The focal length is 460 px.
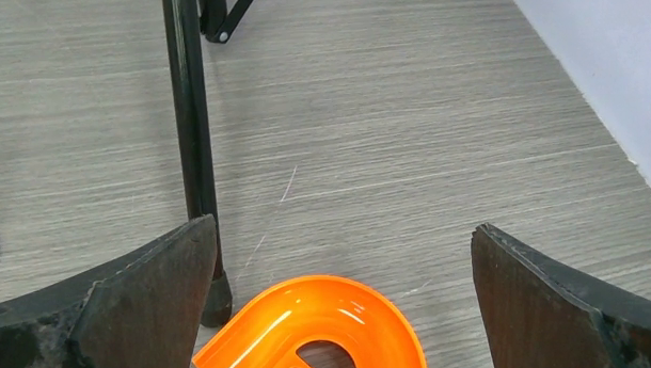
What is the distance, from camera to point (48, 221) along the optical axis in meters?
0.26

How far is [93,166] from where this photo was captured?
282mm

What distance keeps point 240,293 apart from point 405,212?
0.347 feet

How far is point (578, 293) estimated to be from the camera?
8.5cm

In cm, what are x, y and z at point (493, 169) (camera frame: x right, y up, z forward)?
(11.2, 1.0, 30.0)

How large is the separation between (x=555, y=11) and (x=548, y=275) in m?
0.39

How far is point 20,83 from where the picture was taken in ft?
1.04

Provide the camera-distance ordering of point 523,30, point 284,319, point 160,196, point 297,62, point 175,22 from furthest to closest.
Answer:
point 523,30 > point 297,62 > point 160,196 > point 284,319 > point 175,22

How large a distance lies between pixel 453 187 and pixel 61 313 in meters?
0.25

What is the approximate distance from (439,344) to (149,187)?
18.5 cm

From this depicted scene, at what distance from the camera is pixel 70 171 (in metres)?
0.28

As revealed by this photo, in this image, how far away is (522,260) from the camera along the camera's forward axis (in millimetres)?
105

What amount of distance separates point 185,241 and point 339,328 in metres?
0.11

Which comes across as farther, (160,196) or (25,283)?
(160,196)

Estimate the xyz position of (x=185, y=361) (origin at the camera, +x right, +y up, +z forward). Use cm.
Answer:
(-3.8, -4.8, 12.8)

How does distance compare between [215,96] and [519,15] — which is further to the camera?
[519,15]

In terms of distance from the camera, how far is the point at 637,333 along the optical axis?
0.205 ft

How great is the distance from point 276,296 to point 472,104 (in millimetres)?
206

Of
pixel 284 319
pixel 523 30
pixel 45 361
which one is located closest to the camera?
pixel 45 361

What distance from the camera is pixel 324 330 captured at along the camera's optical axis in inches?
8.49

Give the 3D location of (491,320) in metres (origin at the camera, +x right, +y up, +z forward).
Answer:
(0.046, -0.038, 0.127)

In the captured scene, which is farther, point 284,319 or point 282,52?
point 282,52

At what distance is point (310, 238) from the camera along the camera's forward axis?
0.26m
